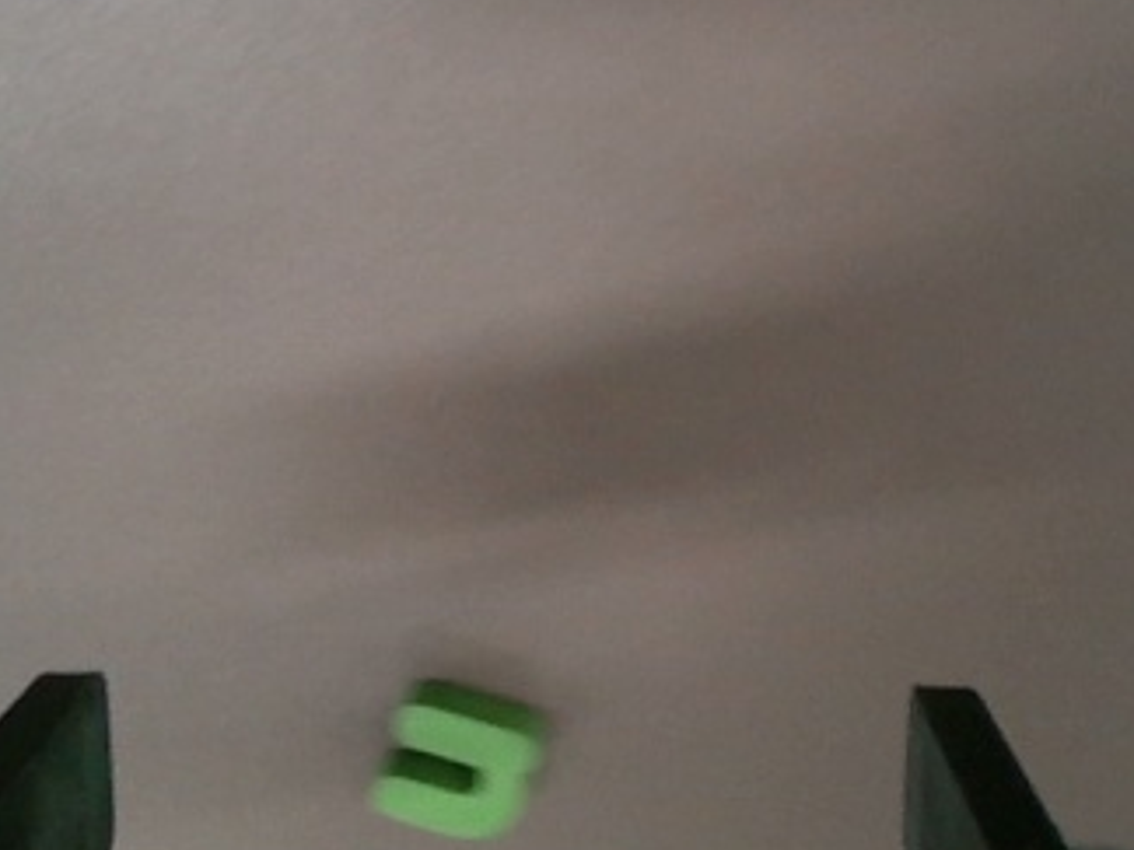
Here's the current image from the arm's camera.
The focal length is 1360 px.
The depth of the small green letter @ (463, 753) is twenty-three centimetres.
